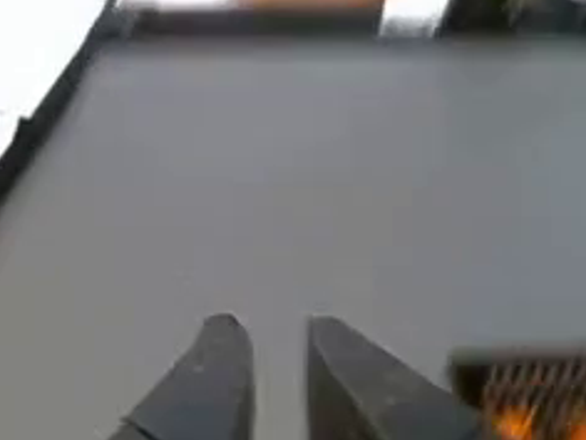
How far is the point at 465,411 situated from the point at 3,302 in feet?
1.668

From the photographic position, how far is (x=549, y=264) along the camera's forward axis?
1.710 ft

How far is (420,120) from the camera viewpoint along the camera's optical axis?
64.6cm

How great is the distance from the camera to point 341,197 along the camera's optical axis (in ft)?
1.929

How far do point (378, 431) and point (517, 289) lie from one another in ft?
1.489

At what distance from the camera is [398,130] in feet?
2.100

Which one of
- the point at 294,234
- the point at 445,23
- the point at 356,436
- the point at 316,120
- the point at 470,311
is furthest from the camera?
the point at 445,23

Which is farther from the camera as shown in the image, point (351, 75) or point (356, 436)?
point (351, 75)

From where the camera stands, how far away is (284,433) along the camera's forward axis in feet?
1.455

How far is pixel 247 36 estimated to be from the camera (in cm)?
77.4

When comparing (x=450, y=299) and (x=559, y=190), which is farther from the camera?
(x=559, y=190)

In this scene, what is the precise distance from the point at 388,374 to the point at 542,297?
17.20 inches

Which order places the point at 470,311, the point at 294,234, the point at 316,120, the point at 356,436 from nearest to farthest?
the point at 356,436
the point at 470,311
the point at 294,234
the point at 316,120

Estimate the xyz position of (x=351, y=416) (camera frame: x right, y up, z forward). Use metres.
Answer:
(0.005, -0.019, 0.081)

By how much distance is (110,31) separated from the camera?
0.792 meters

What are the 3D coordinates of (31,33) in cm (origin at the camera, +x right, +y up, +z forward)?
(-89.6, 63.6, 265.2)

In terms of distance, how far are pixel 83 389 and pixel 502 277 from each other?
0.266 m

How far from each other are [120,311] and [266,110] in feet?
0.781

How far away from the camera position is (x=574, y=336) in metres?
0.479

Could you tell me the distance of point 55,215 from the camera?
603mm

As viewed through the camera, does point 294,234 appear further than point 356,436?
Yes

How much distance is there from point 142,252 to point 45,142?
181mm

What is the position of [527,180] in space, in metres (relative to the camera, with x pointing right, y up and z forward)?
(0.159, 0.027, 0.583)
